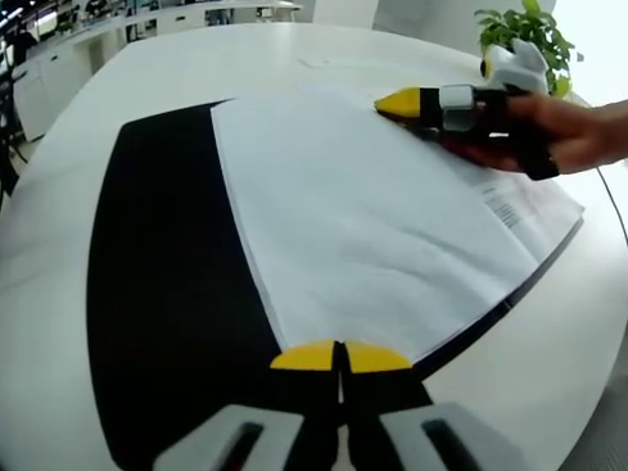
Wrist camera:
**Question:** Let me know the depth of point (224, 73). A rough figure will do.
**Answer:** 13 inches

**Question:** Compute the depth of point (303, 67) in camera coordinates. A rough figure will do.
**Answer:** 15 inches

**Question:** Point (224, 73) to point (501, 315), how far? A rough figure will do.
**Answer:** 17 inches

**Question:** In terms of depth, which comes first from the camera: point (536, 395) or point (387, 114)?
**Answer:** point (536, 395)

**Question:** Quick check: how far is point (303, 67) from point (387, 114)? A rough figure will do.
**Answer:** 8 inches

**Question:** Along the viewing direction, how far away is point (161, 254)? A rough figure will do.
**Answer:** 6 inches

**Question:** Say the depth of point (406, 338). A rough figure will do.
**Answer:** 5 inches

